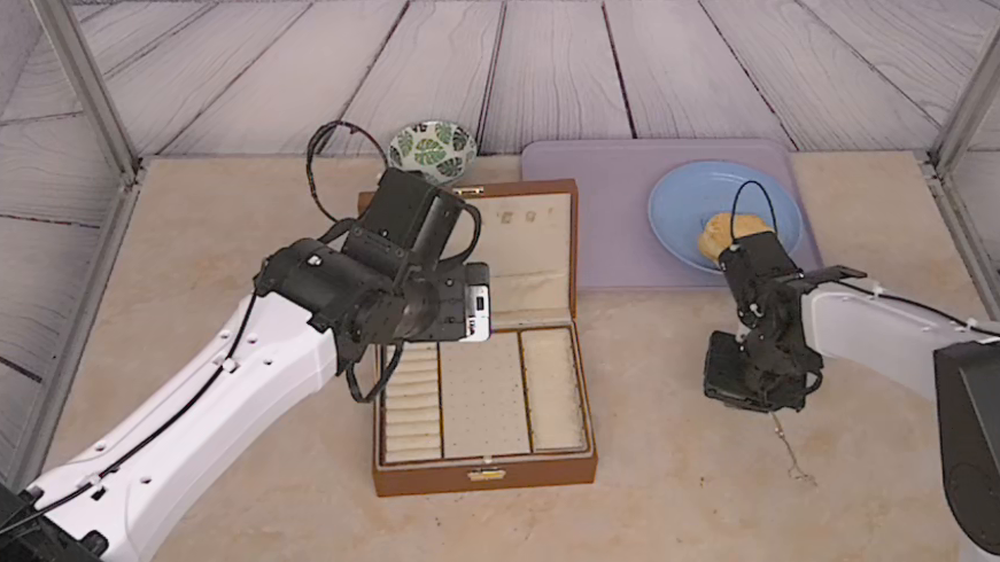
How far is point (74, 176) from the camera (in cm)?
112.4
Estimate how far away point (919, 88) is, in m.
1.18
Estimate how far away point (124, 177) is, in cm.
126.2
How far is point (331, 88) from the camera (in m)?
1.18
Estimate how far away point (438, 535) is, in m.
0.89
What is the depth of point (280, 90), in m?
1.18
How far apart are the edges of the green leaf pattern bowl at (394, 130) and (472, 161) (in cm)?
11.7
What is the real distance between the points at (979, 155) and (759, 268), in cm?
60.0
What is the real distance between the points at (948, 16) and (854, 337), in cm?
63.3
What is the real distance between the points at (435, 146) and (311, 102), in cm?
18.2
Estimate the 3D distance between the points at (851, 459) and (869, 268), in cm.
27.8
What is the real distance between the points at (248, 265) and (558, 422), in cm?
46.7
